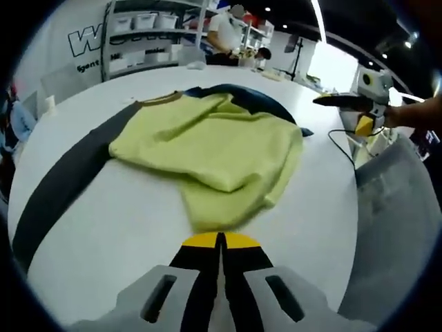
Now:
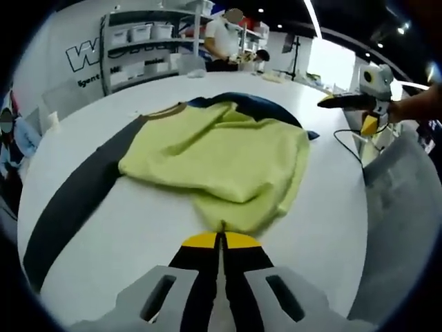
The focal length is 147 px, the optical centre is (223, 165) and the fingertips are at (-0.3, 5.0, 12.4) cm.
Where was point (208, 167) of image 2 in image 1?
[198, 155]
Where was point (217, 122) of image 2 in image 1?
[211, 112]
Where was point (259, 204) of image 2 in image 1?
[245, 194]
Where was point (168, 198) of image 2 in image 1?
[157, 181]
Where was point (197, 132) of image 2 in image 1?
[191, 120]
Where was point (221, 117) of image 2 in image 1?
[215, 108]
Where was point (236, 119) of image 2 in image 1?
[231, 110]
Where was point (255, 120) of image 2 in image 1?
[249, 112]
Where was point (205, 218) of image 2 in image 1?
[190, 204]
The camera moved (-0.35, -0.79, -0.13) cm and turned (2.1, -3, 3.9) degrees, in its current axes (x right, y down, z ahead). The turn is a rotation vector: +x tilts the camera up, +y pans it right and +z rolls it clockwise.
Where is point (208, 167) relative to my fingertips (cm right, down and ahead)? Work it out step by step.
Same point in image 1: (198, 155)
Lens distortion: small
With the camera's turn undone = (198, 155) rotated by (-2.1, 3, -3.9) degrees = (205, 162)
Shift in y = 162 - 167 = -5 px, too small to triangulate
Estimated depth ~ 19.5 cm
Right of the camera = (x - centre x) * depth / focal length = (208 - 223) * 19.5 / 147 = -2.0 cm
Down from the camera = (y - centre y) * depth / focal length = (167 - 165) * 19.5 / 147 = 0.3 cm
Offset = (right, down, depth) - fingertips = (-2.0, 0.3, 19.5) - (-0.3, 5.0, 12.4) = (-1.7, -4.7, 7.1) cm
Is that point where the fingertips would close? no
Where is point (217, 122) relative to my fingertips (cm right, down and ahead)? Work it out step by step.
Same point in image 1: (211, 112)
Lens distortion: small
With the camera's turn undone = (211, 112) rotated by (-2.1, 3, -3.9) degrees = (215, 119)
Shift in y = 119 - 122 = -3 px, too small to triangulate
Estimated depth ~ 29.0 cm
Right of the camera ~ -1.3 cm
Down from the camera ~ -8.9 cm
Offset = (right, down, depth) - fingertips = (-1.3, -8.9, 29.0) - (-0.3, 5.0, 12.4) = (-1.0, -13.9, 16.6) cm
Is that point where the fingertips would close? no
